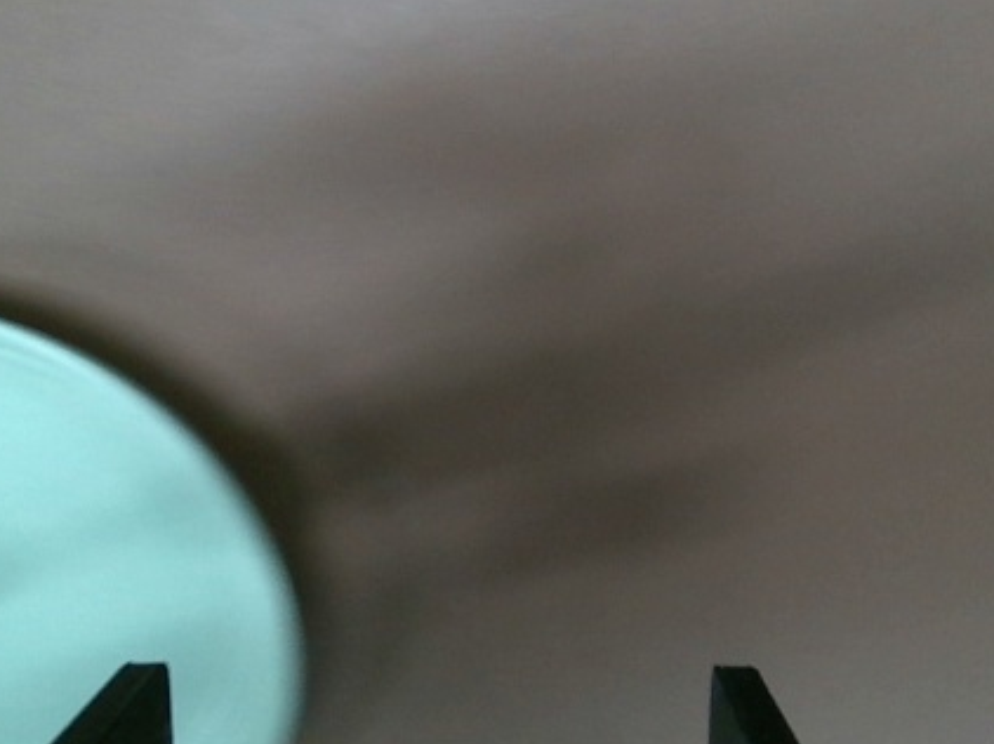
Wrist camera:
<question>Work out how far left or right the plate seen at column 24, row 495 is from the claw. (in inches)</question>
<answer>4.7 in left.</answer>
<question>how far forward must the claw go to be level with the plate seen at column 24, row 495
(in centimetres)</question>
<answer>8.3 cm.</answer>
